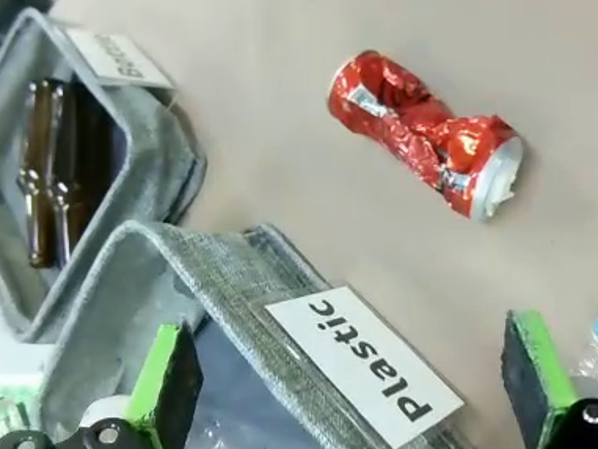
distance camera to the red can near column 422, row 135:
31.5 cm
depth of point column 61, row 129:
50.0 cm
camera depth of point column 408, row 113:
32.6 cm
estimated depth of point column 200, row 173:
45.9 cm
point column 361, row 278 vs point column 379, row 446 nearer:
point column 379, row 446
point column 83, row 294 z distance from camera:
35.5 cm
